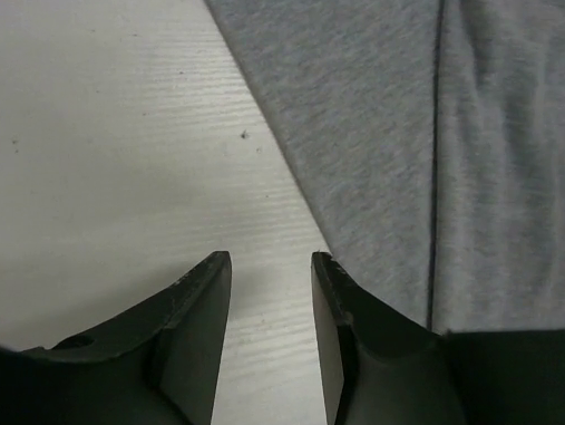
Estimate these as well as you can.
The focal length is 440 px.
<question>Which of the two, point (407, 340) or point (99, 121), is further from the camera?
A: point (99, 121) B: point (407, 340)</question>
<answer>A</answer>
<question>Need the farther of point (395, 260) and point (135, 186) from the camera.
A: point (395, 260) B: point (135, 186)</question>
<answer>A</answer>
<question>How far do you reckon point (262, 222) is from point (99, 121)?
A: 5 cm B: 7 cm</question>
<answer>B</answer>
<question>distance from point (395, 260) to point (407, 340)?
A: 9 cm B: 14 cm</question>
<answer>B</answer>
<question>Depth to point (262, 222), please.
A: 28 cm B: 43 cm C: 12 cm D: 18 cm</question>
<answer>D</answer>
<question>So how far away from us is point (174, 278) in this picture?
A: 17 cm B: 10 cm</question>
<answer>A</answer>
